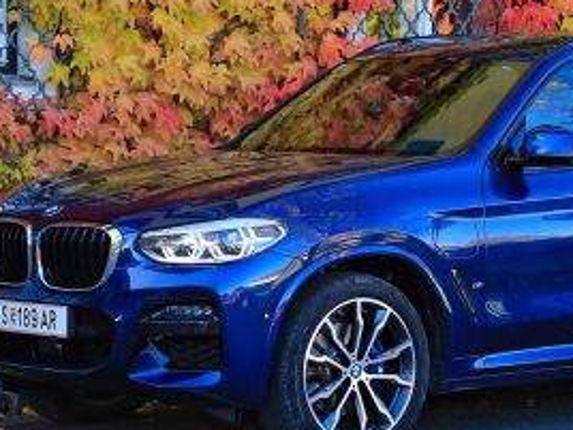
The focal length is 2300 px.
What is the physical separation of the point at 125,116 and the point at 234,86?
2.80 ft

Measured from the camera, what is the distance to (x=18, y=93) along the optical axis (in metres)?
13.7

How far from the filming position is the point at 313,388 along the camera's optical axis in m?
9.46

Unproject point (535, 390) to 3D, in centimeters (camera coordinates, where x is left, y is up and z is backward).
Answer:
(-131, -92, -1205)

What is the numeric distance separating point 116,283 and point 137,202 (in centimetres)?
40

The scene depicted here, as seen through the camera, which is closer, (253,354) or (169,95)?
(253,354)

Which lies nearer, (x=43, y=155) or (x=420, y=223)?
(x=420, y=223)

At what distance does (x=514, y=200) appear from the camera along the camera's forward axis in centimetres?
1002

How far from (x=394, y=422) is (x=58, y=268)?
1.54m

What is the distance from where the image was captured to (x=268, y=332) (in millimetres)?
9250

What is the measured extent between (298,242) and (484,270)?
1.01 meters

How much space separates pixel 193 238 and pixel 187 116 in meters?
4.91

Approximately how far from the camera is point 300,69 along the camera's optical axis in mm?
14578

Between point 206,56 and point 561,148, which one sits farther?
point 206,56

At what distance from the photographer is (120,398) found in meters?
10.8

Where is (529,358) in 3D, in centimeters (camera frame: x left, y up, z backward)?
(-108, -64, -1015)

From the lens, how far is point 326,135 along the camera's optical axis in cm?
1079

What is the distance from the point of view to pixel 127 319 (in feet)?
30.5

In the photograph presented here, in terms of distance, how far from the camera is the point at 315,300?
9385 mm

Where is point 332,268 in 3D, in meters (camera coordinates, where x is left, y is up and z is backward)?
(-0.19, -0.22, -9.50)

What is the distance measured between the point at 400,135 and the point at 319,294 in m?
1.24
